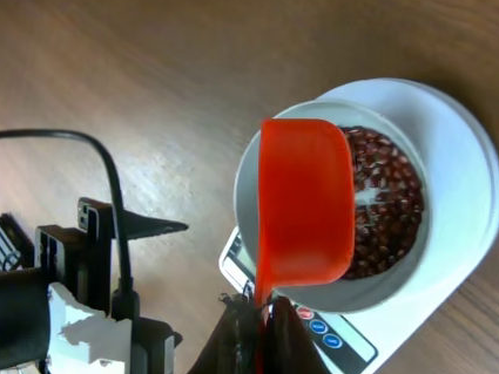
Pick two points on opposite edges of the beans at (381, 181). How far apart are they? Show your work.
True span ≈ 8.2 cm
Opposite edges: (381, 133), (383, 271)
Span in the image = √((383 - 381)² + (271 - 133)²) = 138 px
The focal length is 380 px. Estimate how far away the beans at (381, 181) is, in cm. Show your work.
Depth = focal length × true span / span in the image = 380 × 8.2 / 138 = 22.6 cm
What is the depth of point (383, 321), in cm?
26.1
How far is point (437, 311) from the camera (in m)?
0.262
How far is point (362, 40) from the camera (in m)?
0.282
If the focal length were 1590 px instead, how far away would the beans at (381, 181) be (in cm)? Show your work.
Depth = focal length × true span / span in the image = 1590 × 8.2 / 138 = 94.5 cm
